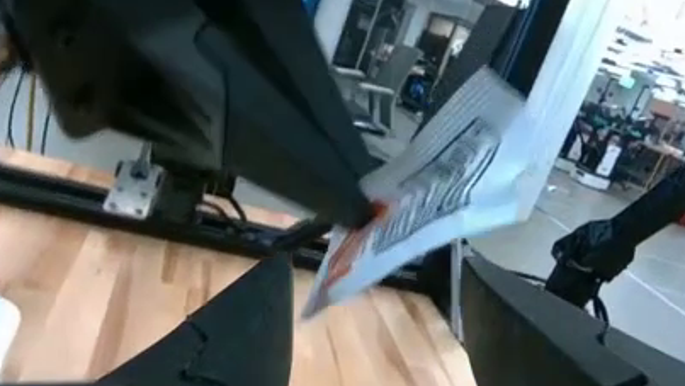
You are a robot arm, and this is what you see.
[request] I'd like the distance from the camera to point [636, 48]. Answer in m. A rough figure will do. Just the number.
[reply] 4.51
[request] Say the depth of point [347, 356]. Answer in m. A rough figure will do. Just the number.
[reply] 0.57
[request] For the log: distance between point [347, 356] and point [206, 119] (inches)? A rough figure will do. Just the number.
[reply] 19
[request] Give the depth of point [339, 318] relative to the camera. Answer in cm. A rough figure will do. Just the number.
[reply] 64
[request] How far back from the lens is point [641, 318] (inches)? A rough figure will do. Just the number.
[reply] 137
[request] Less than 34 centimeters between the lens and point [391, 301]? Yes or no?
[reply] no
